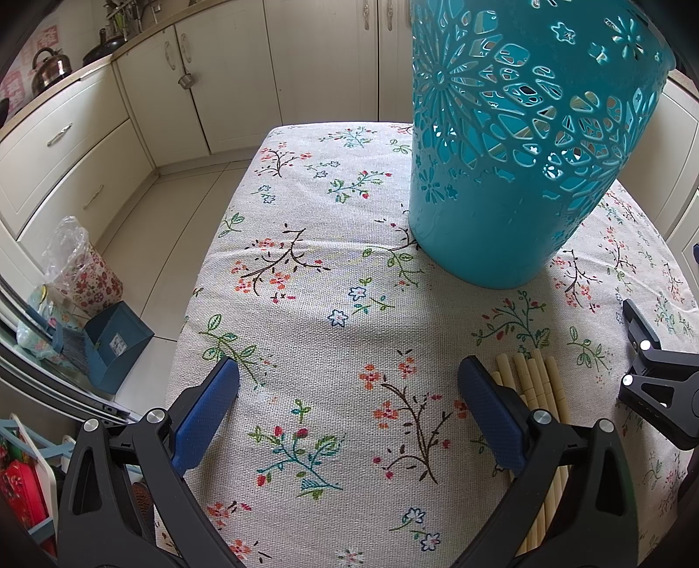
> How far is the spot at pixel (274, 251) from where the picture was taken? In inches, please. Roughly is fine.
6 inches
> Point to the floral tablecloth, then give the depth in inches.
(315, 306), 6 inches
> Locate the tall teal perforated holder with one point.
(516, 144)
